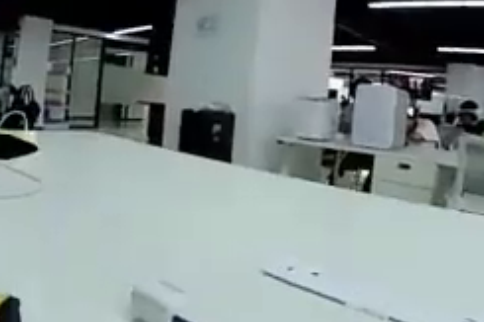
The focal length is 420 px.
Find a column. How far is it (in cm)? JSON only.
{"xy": [251, 50], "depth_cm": 312.3}
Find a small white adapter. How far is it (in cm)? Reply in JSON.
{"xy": [159, 301], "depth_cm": 32.9}
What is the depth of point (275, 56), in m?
3.24
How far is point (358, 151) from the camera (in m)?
2.47
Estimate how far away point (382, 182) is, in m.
2.34
